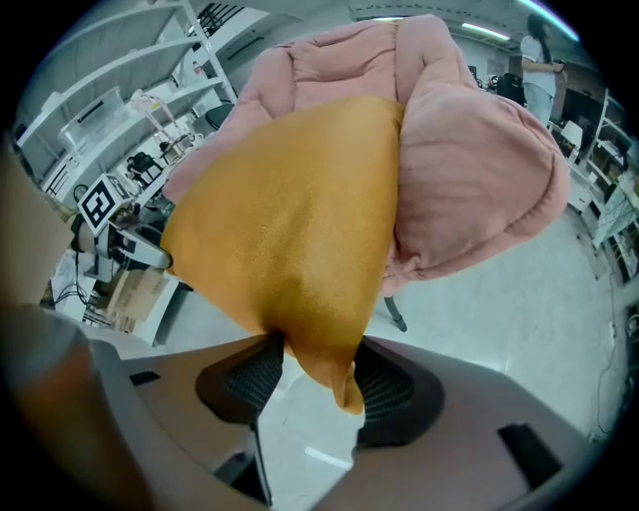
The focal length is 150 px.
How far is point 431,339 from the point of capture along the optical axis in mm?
451

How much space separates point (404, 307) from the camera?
511mm

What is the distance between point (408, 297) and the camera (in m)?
0.53

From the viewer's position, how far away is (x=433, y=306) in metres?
0.51

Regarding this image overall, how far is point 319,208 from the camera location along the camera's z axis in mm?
98

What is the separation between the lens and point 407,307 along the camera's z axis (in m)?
0.51

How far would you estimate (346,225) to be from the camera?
0.09 meters

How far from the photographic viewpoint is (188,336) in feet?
1.49
